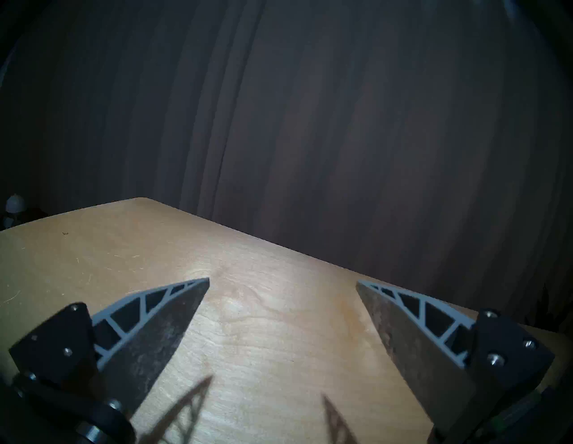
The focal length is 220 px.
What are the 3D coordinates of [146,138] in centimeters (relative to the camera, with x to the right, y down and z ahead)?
(-68.6, -41.7, 102.2)

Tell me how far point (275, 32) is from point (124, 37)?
2.951 feet

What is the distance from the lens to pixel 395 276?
0.898 metres

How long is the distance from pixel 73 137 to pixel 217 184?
1165 millimetres

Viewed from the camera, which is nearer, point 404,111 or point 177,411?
point 177,411

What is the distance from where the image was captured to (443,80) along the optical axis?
0.694 m

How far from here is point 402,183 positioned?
32.58 inches

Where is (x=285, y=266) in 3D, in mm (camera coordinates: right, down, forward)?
(5, 71, 343)

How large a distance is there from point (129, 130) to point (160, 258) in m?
1.125

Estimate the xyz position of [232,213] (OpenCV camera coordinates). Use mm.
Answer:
(-234, -37, 998)

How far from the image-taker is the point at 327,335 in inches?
8.86

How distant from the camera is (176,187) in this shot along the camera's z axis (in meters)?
1.050

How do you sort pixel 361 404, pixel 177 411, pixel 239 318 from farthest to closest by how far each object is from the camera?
pixel 239 318
pixel 361 404
pixel 177 411

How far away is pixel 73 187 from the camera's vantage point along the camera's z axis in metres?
1.246

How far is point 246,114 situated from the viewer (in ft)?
2.911

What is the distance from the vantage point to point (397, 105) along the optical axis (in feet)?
2.560

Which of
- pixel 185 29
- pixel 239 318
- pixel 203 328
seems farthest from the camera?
pixel 185 29

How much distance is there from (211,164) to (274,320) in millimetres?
866

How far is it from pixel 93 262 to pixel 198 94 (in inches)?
37.76

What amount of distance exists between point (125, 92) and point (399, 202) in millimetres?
1439

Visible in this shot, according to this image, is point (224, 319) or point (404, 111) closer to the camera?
point (224, 319)

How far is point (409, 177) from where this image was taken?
813 millimetres

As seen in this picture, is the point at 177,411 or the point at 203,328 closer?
the point at 177,411
